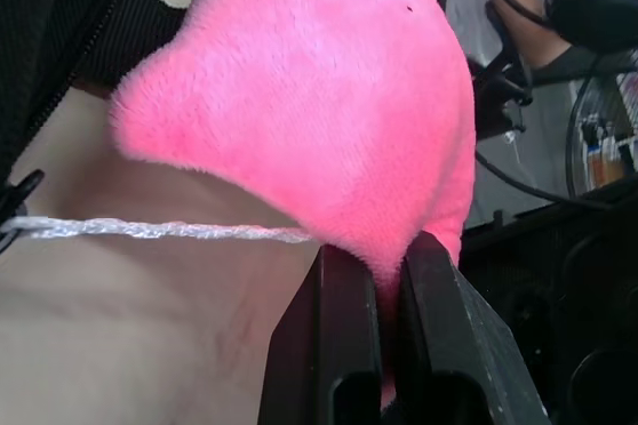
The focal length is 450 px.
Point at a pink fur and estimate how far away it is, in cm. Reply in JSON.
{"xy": [311, 85], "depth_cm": 7.7}
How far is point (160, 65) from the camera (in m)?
0.072
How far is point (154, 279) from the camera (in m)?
0.092
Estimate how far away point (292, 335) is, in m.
0.065
